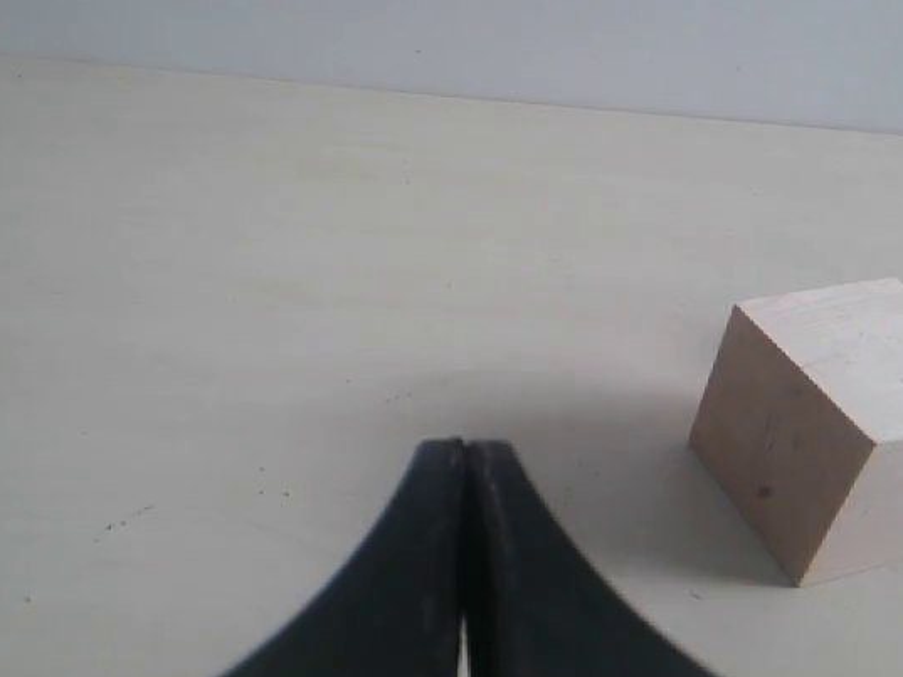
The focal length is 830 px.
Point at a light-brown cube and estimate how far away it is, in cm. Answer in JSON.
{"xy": [850, 427], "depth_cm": 27.7}
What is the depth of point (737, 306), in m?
0.33
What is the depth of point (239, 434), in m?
0.35
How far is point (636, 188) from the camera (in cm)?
56.3
